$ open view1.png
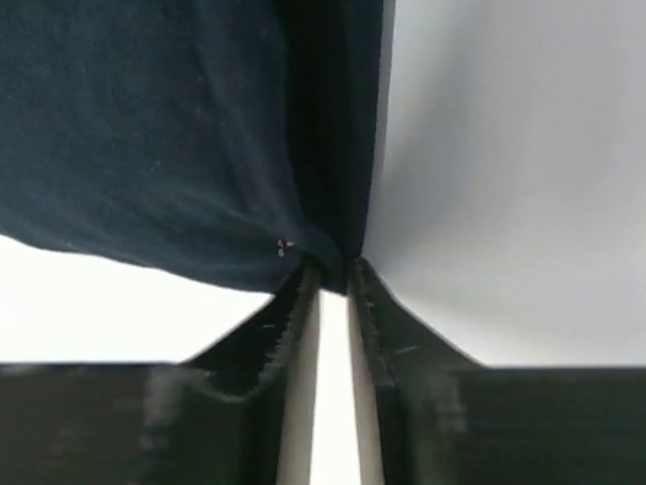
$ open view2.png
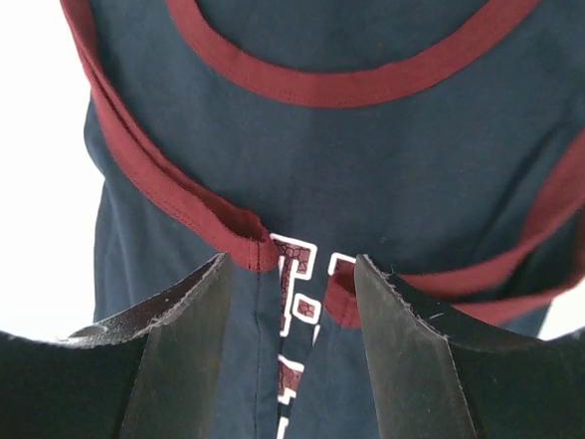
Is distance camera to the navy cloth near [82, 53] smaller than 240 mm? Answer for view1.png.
Yes
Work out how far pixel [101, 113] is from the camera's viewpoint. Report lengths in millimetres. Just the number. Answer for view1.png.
170
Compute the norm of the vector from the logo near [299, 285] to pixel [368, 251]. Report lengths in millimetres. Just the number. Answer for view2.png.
42
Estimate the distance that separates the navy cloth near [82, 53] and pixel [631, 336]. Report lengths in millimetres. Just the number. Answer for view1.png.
168
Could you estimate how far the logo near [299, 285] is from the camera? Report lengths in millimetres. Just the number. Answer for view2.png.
211
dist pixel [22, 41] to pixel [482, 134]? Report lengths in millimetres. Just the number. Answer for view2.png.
305
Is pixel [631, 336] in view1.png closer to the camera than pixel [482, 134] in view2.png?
Yes
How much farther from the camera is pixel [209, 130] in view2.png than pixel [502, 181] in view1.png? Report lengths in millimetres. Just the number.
79
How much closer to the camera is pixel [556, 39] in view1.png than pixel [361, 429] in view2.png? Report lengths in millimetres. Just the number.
95
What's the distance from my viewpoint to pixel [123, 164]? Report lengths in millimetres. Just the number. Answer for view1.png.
176
